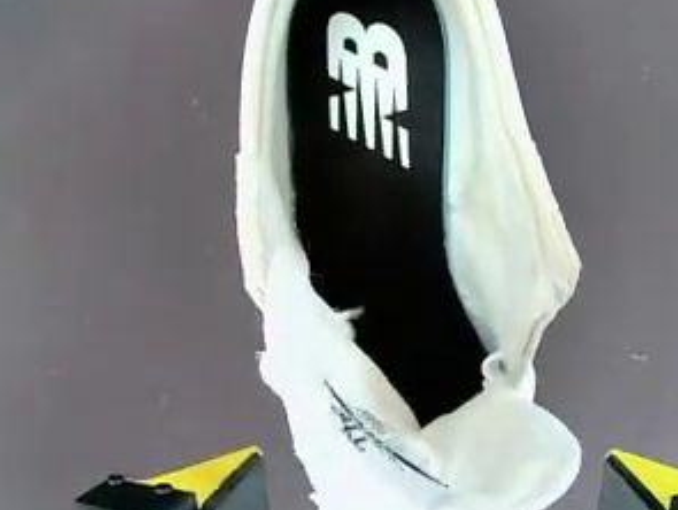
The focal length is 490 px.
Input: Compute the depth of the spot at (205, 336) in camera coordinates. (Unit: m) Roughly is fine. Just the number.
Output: 0.23
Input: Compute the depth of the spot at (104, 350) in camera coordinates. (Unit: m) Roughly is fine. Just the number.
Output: 0.24
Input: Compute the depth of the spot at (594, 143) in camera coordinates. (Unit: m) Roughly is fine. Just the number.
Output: 0.20
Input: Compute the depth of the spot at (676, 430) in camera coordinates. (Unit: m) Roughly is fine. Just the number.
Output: 0.22
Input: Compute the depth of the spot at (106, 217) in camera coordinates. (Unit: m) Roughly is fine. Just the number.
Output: 0.22
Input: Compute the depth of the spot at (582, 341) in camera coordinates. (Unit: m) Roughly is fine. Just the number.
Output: 0.22
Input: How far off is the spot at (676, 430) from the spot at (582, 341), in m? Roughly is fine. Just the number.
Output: 0.10
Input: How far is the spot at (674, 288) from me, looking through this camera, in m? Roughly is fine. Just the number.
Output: 0.21
